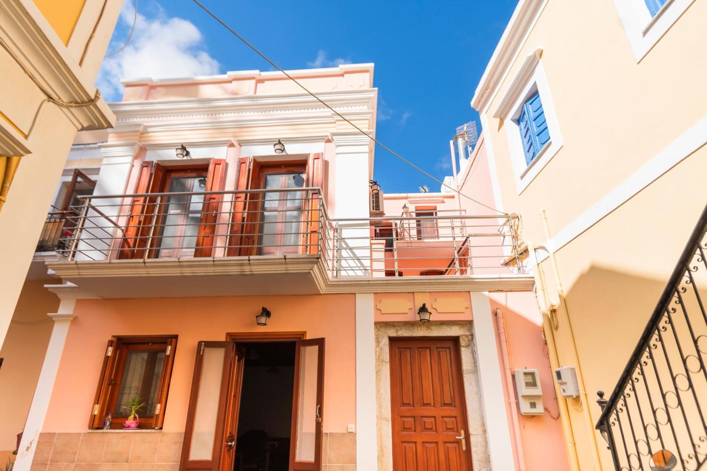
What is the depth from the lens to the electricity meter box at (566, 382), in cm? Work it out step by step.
Edges: (564, 366), (570, 397)
Real span across the line of sight ~ 38.9 cm
Span in pixels = sqrt((570 - 564)**2 + (397 - 366)**2) = 32 px
Focal length ~ 390 px
Depth = focal length * real span / span in pixels = 390 * 38.9 / 32 = 474.1 cm
